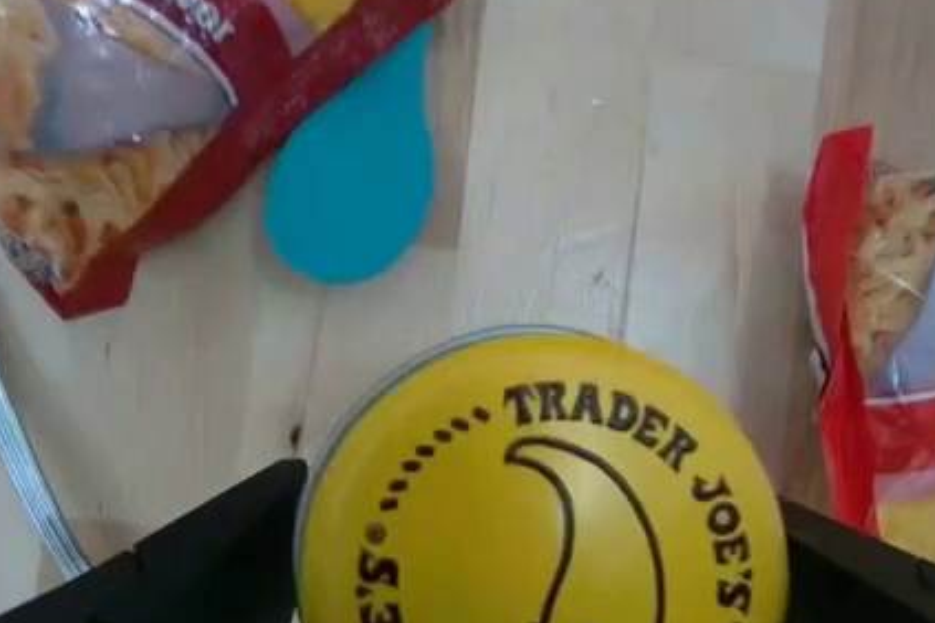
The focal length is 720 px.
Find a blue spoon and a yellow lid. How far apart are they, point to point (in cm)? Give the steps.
Blue spoon: at (352, 173), depth ≈ 16.4 cm
Yellow lid: at (544, 553), depth ≈ 6.8 cm
Difference in the image plane ≈ 6.9 cm
Depth difference = 16.4 − 6.8 = 9.6 cm
Total distance = √(difference in the image plane² + depth difference²) = √(6.9² + 9.6²) = 11.8 cm
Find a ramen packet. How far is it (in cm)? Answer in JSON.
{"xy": [127, 80], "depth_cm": 13.0}
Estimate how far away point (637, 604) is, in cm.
6.9
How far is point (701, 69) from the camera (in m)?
0.18
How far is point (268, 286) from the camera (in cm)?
17.2
